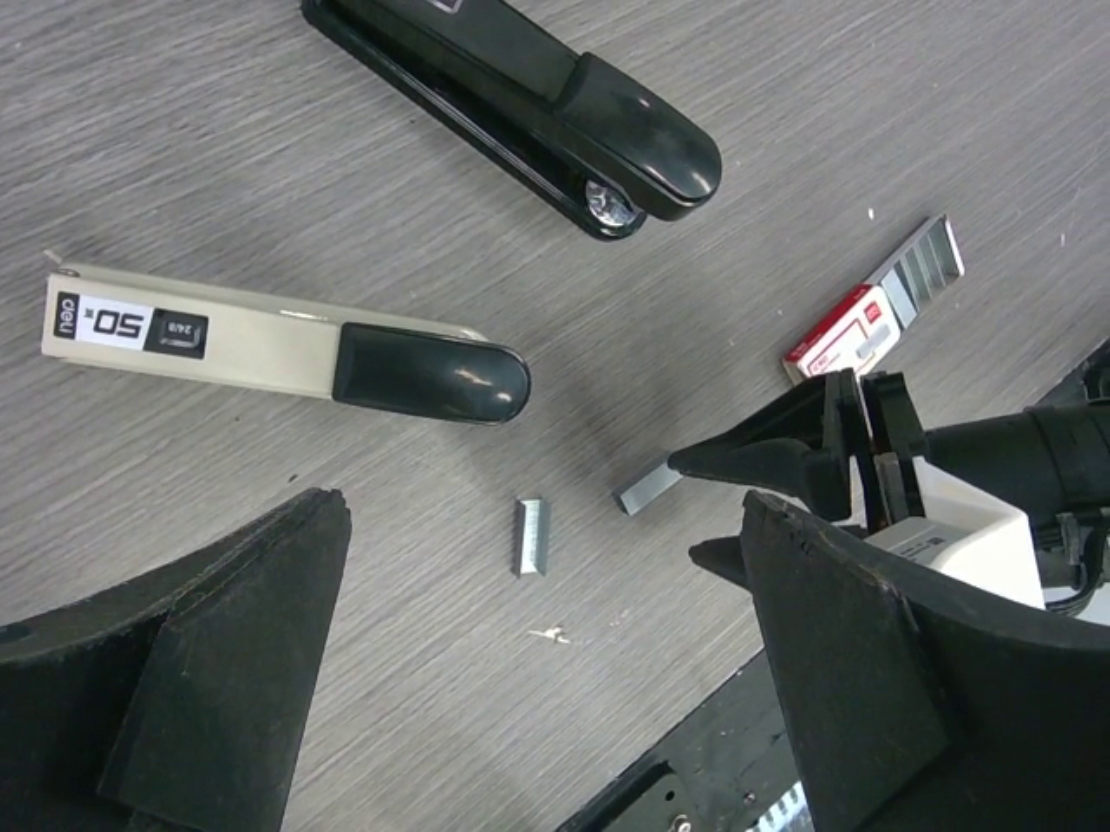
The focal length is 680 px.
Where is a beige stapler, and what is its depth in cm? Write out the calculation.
Location: (226, 330)
Edges: (46, 308), (529, 388)
Size in the image = √((529 - 46)² + (388 - 308)²) = 490 px
Physical size ≈ 14.1 cm
Distance = focal length · physical size / size in the image = 680 · 14.1 / 490 = 19.6 cm
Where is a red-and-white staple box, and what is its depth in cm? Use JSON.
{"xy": [850, 321], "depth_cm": 35.9}
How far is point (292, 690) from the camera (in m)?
0.12
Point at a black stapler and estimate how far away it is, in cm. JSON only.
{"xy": [521, 96], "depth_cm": 22.0}
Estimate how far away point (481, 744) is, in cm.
31.9
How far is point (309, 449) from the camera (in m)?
0.26
